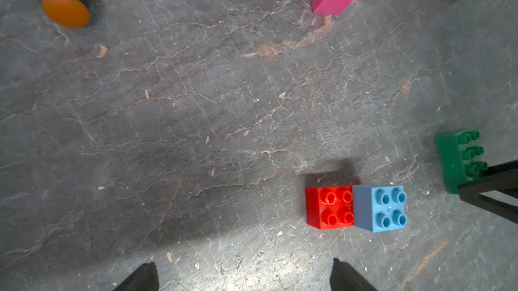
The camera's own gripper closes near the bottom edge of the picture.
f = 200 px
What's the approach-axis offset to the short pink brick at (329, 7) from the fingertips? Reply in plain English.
I'd say 6.5 in.
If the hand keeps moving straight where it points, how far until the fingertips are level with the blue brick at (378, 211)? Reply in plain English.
Something like 2.2 in.
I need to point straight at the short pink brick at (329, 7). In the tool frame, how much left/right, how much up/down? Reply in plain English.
It's 3.3 in right and 5.1 in up.
